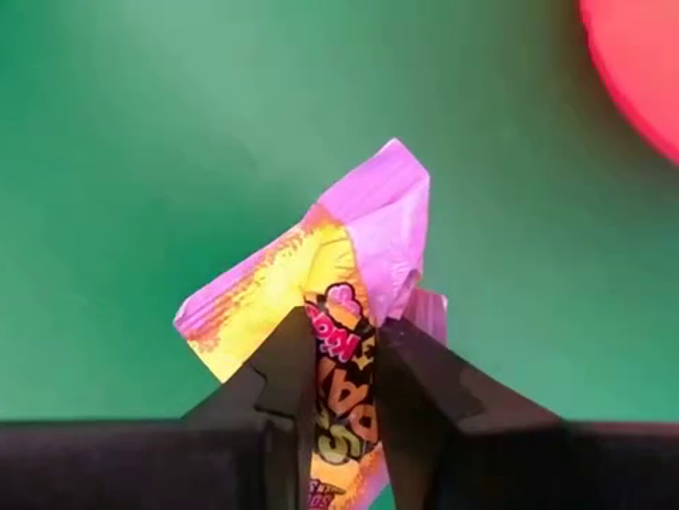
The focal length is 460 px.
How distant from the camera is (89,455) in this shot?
33 millimetres

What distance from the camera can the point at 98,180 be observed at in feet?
0.449

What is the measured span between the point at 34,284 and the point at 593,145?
18.9cm

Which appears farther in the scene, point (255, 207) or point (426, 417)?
point (255, 207)

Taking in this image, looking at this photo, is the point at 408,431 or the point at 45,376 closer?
the point at 408,431

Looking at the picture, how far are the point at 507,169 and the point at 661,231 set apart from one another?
0.197 ft

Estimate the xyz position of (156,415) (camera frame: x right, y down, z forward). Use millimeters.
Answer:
(-58, 51, 142)

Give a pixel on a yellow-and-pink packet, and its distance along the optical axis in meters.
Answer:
(328, 269), 0.092 meters

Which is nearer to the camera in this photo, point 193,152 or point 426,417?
point 426,417

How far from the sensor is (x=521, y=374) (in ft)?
0.532

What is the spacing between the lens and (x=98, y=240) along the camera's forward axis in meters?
0.137

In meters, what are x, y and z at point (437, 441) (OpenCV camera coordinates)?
(0.014, 0.027, 0.069)

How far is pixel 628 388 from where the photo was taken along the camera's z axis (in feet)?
0.554

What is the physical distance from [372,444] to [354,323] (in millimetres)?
25

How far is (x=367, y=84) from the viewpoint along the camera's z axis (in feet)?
0.492

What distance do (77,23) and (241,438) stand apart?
0.495 feet

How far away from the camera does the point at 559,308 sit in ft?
0.537

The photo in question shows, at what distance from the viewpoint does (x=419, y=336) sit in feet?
0.286
